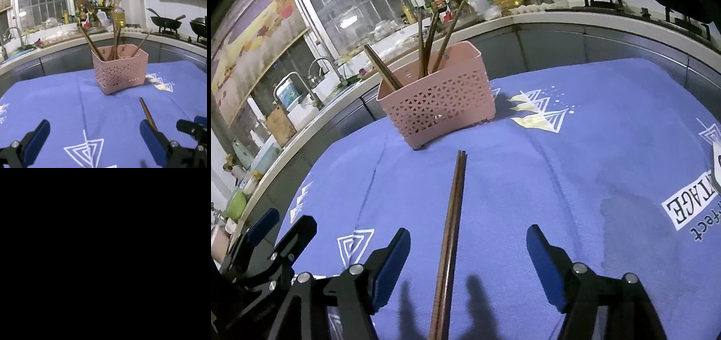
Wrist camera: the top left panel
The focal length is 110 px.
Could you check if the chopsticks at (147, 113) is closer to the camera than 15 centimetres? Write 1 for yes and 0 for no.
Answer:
0
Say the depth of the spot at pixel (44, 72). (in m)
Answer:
Roughly 0.650 metres
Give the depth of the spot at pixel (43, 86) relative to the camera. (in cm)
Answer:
Roughly 39.5 centimetres
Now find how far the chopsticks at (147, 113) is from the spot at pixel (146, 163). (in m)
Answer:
Roughly 0.127 metres
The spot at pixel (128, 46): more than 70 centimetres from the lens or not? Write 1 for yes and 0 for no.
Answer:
0
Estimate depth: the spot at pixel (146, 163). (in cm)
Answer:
Roughly 14.9 centimetres
